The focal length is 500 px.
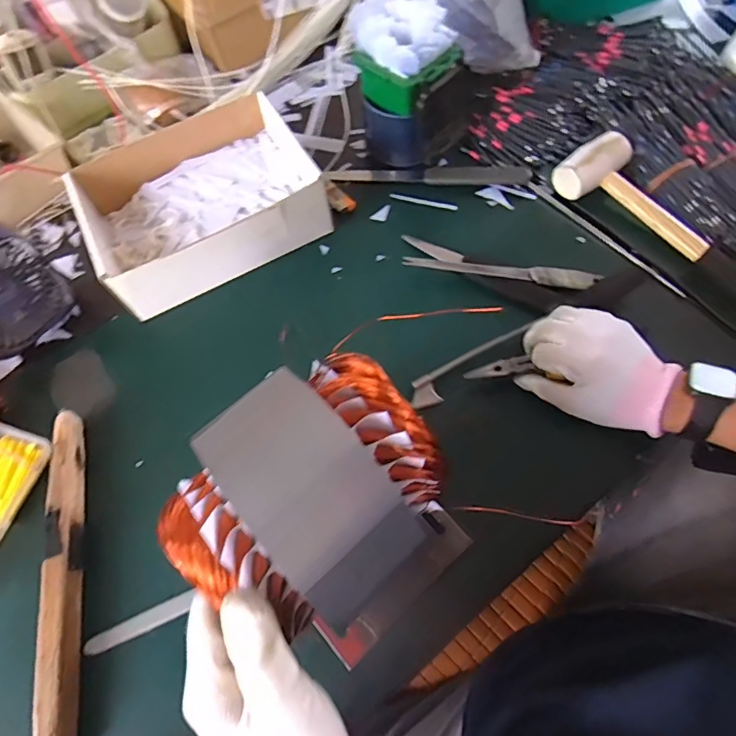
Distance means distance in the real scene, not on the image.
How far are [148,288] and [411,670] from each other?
507mm

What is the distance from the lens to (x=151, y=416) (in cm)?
49.9

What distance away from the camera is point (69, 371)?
52.6 centimetres

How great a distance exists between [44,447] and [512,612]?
546 mm

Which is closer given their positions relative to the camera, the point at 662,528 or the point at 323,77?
the point at 662,528

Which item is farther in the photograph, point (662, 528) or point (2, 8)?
point (2, 8)

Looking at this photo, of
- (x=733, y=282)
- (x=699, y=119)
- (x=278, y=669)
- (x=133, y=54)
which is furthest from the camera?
(x=133, y=54)

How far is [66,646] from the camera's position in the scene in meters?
0.398

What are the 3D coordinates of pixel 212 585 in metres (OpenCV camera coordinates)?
(-0.081, 0.114, 0.259)

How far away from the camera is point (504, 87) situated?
2.083 feet

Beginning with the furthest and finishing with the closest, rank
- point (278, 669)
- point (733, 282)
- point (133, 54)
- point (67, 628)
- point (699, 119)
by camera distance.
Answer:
point (133, 54), point (699, 119), point (733, 282), point (67, 628), point (278, 669)

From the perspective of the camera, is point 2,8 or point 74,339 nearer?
point 74,339

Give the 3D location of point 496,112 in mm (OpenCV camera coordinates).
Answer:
(160, -318, 617)

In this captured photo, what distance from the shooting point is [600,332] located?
43.9 cm

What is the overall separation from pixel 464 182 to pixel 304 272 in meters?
0.227

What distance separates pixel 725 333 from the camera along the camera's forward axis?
20.37 inches

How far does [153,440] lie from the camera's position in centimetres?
48.8

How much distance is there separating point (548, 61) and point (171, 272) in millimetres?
540

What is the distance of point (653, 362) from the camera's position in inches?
17.38

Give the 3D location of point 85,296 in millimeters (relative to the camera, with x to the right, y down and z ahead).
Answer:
(-331, -83, 581)

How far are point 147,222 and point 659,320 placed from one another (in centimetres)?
59.5

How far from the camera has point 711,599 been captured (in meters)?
0.473

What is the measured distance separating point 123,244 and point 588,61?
63.0 cm
